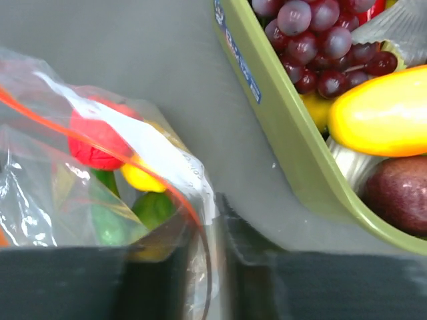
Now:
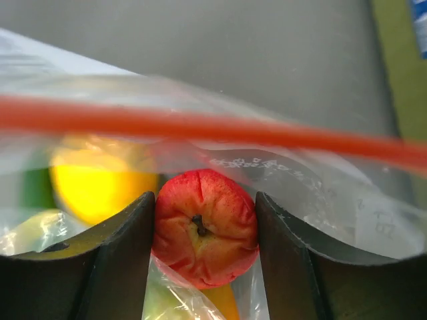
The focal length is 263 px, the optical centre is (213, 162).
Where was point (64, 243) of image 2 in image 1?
on the gripper
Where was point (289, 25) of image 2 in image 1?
[197, 93]
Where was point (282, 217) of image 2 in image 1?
on the gripper
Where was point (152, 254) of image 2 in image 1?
on the gripper
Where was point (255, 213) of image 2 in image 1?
on the gripper
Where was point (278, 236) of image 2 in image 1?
on the gripper
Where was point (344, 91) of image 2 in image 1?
[238, 125]
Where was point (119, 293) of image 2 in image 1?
on the gripper
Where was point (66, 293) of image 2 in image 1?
on the gripper
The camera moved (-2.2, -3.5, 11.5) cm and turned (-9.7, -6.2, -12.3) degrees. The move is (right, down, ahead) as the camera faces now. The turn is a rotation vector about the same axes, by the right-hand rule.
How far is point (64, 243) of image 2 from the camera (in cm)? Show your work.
In image 1: it moves with the camera, so can't triangulate
Depth ≈ 7.9 cm
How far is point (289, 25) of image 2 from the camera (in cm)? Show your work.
In image 1: (197, 93)
Lens distortion: small
Without the rotation = (197, 93) rotated by (9.7, 6.2, 12.3) degrees = (246, 44)
Disparity in x = 246 − 289 = -43 px
Pixels from centre = 246 − 213 = 33 px
Depth = (focal length × move right − pixels from centre × move ahead) / disparity = (263 × (-2.2) − 33 × 11.5) / (-43) = (-578.6 − 379.5) / (-43) = -958.1 / (-43) = 22.3 cm
